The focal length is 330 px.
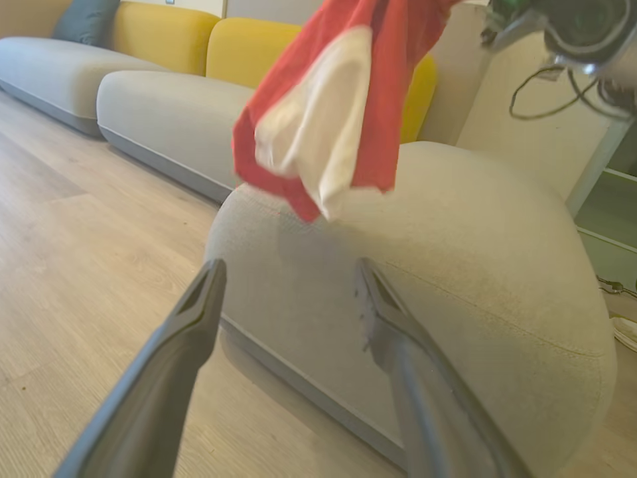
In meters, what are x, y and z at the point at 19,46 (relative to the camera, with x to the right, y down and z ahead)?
(-1.754, -1.134, 1.683)

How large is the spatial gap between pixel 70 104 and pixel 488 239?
6.190 ft

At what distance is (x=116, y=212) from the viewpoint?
100.1 centimetres

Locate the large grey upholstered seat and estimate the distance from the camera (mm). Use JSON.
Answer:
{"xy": [474, 265], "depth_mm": 401}

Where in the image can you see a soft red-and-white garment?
[334, 100]

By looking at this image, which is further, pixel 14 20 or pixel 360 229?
pixel 14 20

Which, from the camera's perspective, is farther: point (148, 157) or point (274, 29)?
point (274, 29)

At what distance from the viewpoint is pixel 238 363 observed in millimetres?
630

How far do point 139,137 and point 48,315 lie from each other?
0.897 m

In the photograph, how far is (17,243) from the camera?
0.759m

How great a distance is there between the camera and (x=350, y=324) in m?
0.440

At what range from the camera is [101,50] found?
1.783m

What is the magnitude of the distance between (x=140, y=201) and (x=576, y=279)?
3.902 ft

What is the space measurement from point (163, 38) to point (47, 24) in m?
1.008

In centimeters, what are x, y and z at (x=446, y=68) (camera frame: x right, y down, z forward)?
(63.2, -85.0, 160.3)

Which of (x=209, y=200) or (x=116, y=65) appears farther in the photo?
(x=116, y=65)

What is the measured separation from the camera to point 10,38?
5.882 feet

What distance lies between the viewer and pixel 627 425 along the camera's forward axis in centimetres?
74.6

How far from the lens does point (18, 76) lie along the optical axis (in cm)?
170.9
